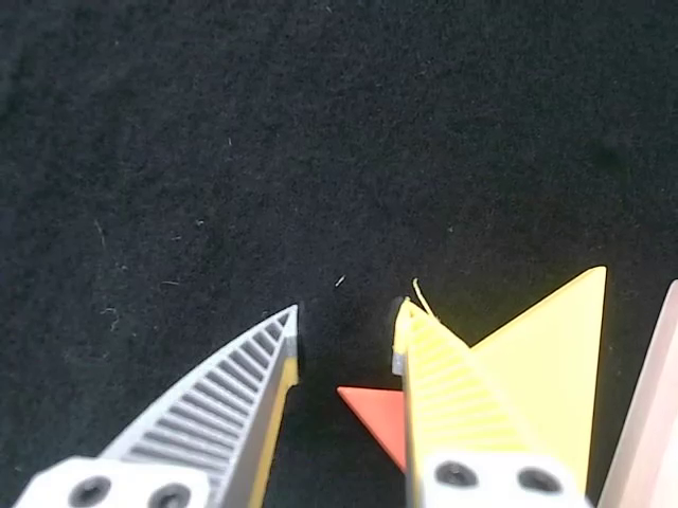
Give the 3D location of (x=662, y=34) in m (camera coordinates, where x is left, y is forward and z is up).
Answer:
(-0.126, 0.180, 0.080)

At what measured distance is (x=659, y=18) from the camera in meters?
0.181

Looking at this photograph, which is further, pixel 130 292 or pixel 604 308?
pixel 604 308

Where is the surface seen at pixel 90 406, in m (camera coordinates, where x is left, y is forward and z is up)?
(0.066, 0.135, -0.044)

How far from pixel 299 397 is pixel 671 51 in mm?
185

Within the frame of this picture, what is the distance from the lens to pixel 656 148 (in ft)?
0.567

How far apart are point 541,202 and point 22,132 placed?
0.541ft

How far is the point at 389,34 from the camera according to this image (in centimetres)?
16.4

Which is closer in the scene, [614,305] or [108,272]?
[108,272]

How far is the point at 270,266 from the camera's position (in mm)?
148

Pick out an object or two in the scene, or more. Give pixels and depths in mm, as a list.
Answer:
- yellow triangle [541,360]: 141 mm

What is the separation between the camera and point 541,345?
0.466 ft

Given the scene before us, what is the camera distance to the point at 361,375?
0.483 feet

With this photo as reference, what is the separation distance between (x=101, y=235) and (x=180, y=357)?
1.68 inches

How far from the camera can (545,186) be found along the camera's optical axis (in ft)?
0.539

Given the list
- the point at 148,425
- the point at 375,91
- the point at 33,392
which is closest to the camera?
the point at 148,425

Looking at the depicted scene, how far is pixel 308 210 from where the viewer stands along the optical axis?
0.500ft
